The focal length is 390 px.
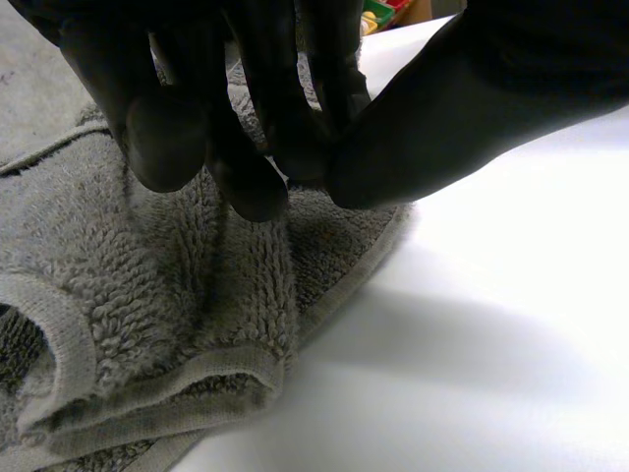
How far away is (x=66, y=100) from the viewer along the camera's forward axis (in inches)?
27.72

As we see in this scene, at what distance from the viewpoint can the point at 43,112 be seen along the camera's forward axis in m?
0.673

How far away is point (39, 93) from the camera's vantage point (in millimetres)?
666

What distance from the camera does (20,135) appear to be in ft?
2.114

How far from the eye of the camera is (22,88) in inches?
25.37

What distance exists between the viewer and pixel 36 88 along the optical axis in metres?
0.663

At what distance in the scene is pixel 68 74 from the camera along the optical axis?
70.5cm
